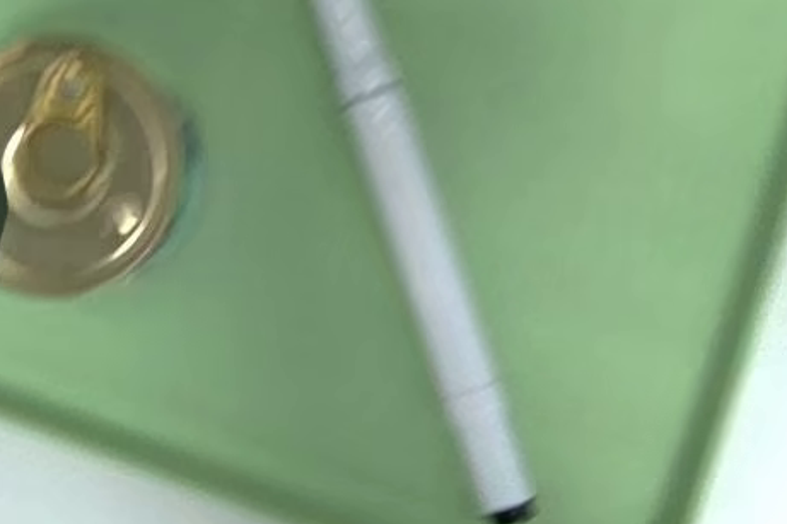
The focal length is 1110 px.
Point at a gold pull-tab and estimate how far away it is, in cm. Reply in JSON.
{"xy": [55, 161], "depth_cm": 28.0}
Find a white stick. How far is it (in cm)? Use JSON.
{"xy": [374, 101], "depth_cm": 28.8}
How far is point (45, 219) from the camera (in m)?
0.280
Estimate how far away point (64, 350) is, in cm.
31.6
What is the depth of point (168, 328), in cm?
31.1
